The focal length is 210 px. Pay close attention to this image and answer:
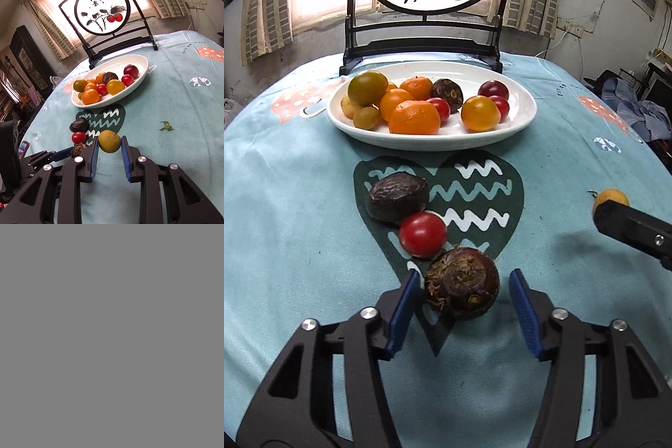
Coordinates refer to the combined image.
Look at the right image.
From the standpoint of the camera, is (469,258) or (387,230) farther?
(387,230)

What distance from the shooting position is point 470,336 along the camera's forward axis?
10.9 cm

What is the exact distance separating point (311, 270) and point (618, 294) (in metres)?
0.23

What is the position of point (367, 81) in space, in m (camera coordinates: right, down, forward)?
(-0.081, -0.134, 0.159)

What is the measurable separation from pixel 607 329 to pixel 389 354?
0.284 ft

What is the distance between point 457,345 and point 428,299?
0.104ft

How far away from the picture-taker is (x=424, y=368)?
9.7 cm

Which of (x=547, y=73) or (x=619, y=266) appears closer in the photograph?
(x=619, y=266)

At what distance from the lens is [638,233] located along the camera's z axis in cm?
6.8

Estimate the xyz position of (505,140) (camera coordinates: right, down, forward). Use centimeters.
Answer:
(6.3, -9.3, 21.6)

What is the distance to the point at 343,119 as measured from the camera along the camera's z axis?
0.19 metres

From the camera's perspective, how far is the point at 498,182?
177mm

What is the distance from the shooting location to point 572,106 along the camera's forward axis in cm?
29.2

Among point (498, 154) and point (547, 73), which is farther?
point (547, 73)

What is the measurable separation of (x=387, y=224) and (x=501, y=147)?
0.14 m

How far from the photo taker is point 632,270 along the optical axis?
132mm

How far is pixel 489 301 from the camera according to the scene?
106mm
